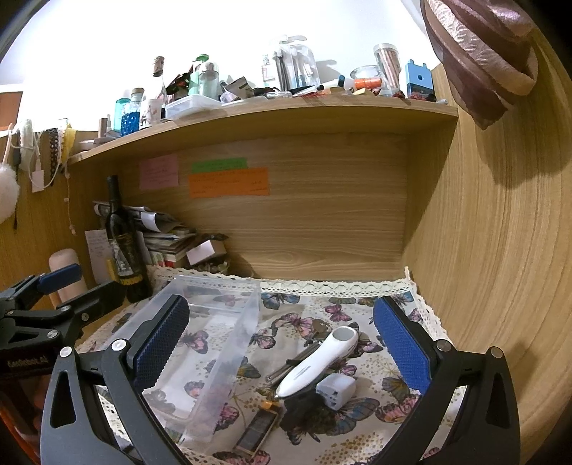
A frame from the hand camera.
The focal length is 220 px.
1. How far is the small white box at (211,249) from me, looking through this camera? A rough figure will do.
471 mm.
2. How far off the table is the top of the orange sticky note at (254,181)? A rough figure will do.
244 mm.
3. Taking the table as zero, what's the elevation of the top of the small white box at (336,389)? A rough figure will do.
34 mm.
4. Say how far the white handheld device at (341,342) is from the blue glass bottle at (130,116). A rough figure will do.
523 mm.
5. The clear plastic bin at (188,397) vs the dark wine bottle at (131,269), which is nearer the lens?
The clear plastic bin.
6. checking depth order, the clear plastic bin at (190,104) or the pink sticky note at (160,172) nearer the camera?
The clear plastic bin.
